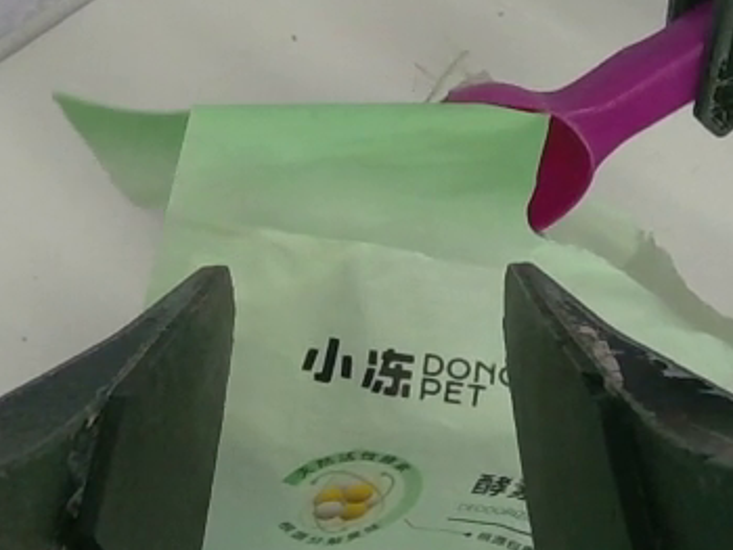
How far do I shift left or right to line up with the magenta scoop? 3.5 inches right
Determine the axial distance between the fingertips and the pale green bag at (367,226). 2.1 inches
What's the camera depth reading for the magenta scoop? 10.4 inches
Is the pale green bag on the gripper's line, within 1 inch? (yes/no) no
